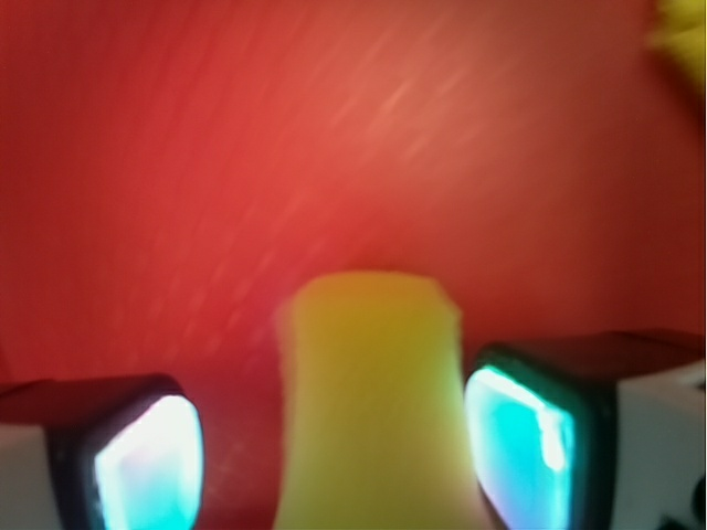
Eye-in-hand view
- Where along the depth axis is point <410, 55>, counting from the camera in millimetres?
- 79 millimeters.
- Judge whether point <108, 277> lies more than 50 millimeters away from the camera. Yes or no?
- Yes.
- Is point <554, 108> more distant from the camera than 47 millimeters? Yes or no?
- Yes.
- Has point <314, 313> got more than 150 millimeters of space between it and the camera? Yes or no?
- No.
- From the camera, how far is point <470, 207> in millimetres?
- 84 millimeters.
